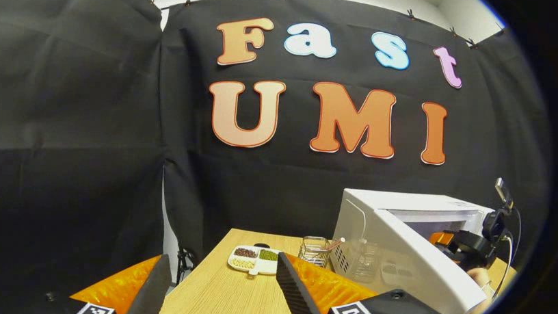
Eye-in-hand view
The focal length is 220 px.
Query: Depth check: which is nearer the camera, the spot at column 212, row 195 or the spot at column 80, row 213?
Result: Measured from the camera, the closer of the spot at column 212, row 195 and the spot at column 80, row 213 is the spot at column 80, row 213.
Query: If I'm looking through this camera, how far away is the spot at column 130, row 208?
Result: Measured from the camera, the spot at column 130, row 208 is 67.6 centimetres away.
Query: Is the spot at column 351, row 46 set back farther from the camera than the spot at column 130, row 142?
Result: yes
